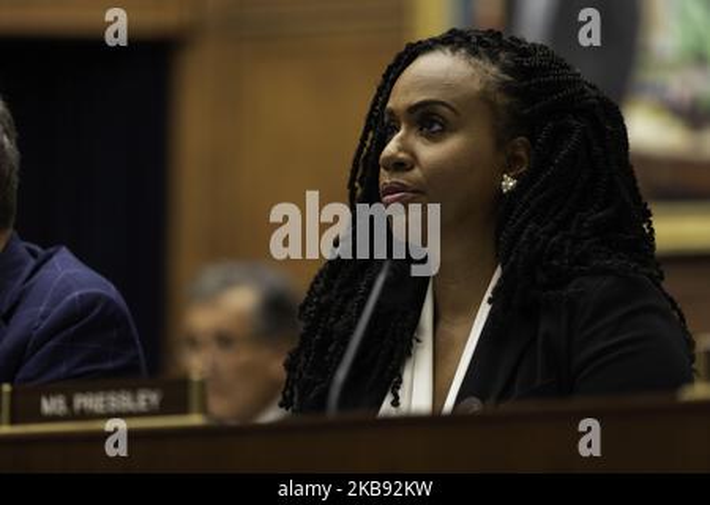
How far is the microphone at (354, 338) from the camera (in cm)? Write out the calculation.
Opposite edges: (386, 259), (328, 414)
Actual size across the view ≈ 24.4 cm
Size in pixels = √((386 − 328)² + (414 − 259)²) = 165 px
Focal length ≈ 3430 px
Distance from the camera = focal length × actual size ÷ size in pixels = 3430 × 24.4 ÷ 165 = 507.2 cm
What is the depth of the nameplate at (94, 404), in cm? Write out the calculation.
Opposite edges: (8, 405), (203, 393)
Actual size across the view ≈ 27.0 cm
Size in pixels = √((203 − 8)² + (405 − 393)²) = 195 px
Distance from the camera = focal length × actual size ÷ size in pixels = 3430 × 27.0 ÷ 195 = 474.9 cm
